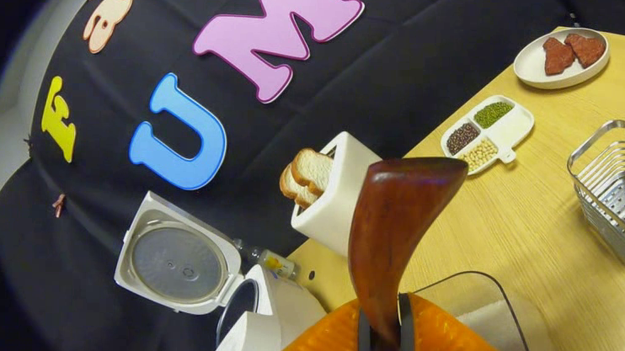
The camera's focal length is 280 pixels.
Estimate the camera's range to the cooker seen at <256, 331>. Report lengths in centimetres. About 25.1 cm from the camera.
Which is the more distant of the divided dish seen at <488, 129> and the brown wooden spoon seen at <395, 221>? The divided dish is deeper.
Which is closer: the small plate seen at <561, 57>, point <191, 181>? The small plate seen at <561, 57> is the nearer one.
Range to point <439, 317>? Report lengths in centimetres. Estimated at 9.8 cm.
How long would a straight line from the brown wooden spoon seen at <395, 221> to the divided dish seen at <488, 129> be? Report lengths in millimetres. ~403 mm
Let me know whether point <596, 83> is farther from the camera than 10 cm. yep
